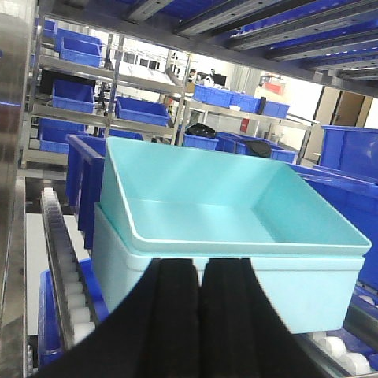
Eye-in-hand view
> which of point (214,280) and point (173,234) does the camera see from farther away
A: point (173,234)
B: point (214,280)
A
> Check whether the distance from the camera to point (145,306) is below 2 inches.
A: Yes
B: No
B
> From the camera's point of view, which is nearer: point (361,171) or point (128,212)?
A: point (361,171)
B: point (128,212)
B
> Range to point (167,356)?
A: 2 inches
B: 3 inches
B
